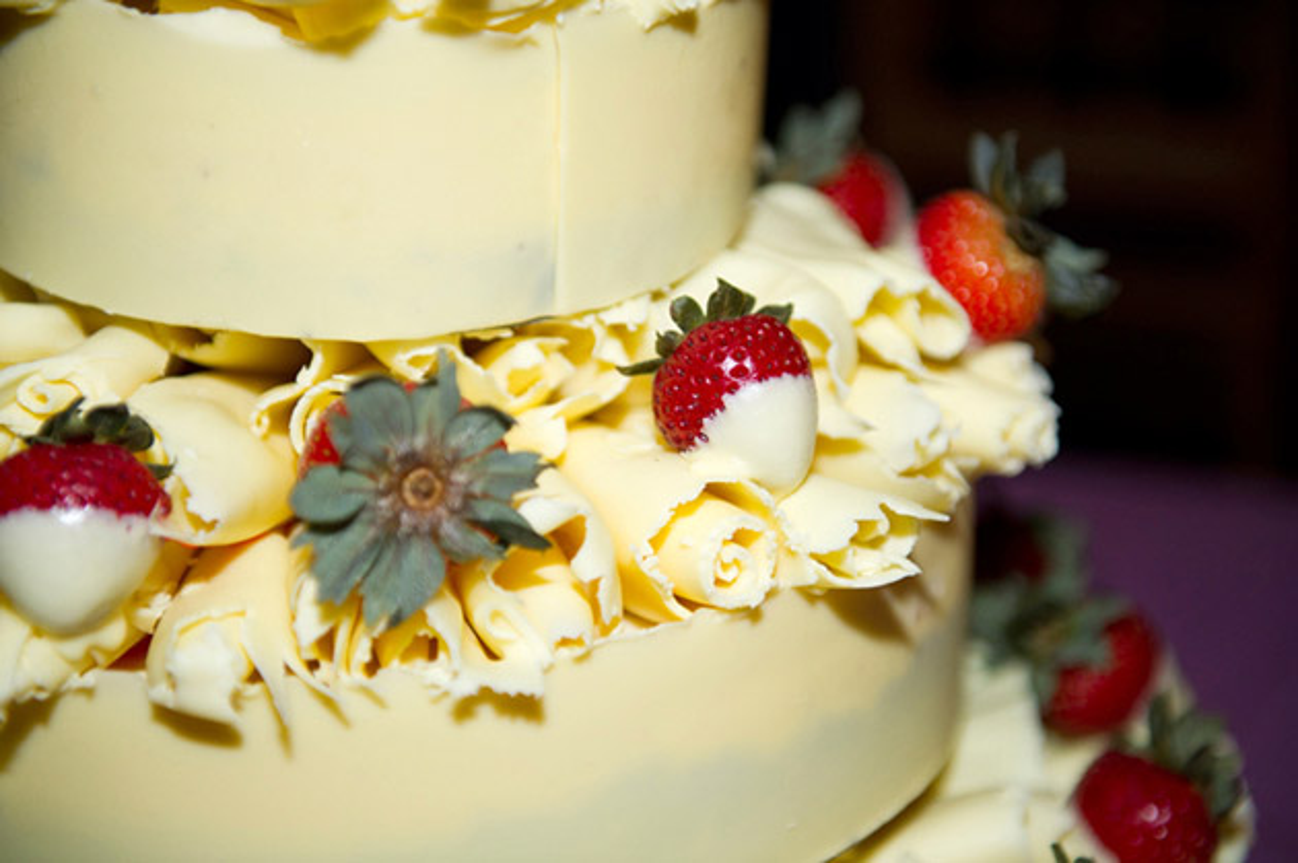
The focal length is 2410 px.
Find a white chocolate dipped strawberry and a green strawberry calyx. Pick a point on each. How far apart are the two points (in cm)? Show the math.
White chocolate dipped strawberry: pixel (736, 390), depth ≈ 44.5 cm
Green strawberry calyx: pixel (1027, 227), depth ≈ 53.7 cm
Gap across the image ≈ 7.8 cm
Depth gap = 53.7 − 44.5 = 9.2 cm
Distance = √(gap across the image² + depth gap²) = √(7.8² + 9.2²) = 12.1 cm
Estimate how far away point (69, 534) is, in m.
0.422
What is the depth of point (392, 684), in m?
0.435
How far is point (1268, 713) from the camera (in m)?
0.648
